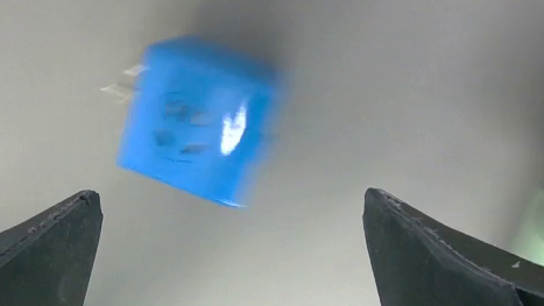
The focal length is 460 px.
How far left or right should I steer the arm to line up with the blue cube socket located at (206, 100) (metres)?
0.011 m to the left.
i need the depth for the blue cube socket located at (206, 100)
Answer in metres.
About 0.202 m.
